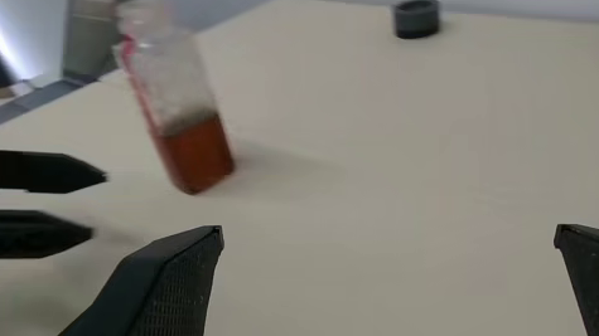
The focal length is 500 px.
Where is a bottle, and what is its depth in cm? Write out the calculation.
Pixel: (162, 62)
Edges: (140, 105), (207, 82)
Span in the image = √((207 − 140)² + (105 − 82)²) = 71 px
Physical span ≈ 5.4 cm
Distance = focal length × physical span / span in the image = 500 × 5.4 / 71 = 38.0 cm
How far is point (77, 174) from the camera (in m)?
0.326
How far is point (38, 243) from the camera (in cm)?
27.3
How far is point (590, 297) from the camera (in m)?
0.089
